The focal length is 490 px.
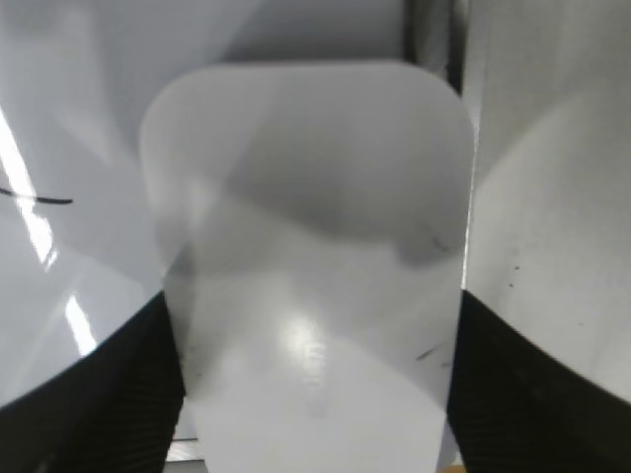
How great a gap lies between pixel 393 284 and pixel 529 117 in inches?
2.34

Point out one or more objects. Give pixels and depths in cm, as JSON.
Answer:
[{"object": "eraser", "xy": [312, 255], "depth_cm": 9.5}, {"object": "short black stroke", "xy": [38, 199], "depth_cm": 12.4}]

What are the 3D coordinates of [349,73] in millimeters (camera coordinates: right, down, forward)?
(6, -28, 83)

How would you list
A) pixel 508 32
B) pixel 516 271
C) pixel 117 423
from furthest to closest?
pixel 516 271 > pixel 508 32 > pixel 117 423

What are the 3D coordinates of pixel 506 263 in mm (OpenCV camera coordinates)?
(57, 8, 146)

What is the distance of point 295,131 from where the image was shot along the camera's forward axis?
8.6cm

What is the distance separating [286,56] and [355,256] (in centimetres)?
4.7

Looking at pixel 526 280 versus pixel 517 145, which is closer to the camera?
pixel 517 145

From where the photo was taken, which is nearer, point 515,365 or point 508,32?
point 515,365

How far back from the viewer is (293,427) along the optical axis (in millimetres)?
117

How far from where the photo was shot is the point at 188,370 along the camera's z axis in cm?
11.1

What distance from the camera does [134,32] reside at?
0.335 feet

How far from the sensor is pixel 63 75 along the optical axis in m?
0.107

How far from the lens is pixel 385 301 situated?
9.9cm

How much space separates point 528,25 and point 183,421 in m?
0.158

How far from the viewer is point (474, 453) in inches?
3.91

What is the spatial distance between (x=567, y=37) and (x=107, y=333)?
14.7cm

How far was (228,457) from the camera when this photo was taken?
0.125 metres
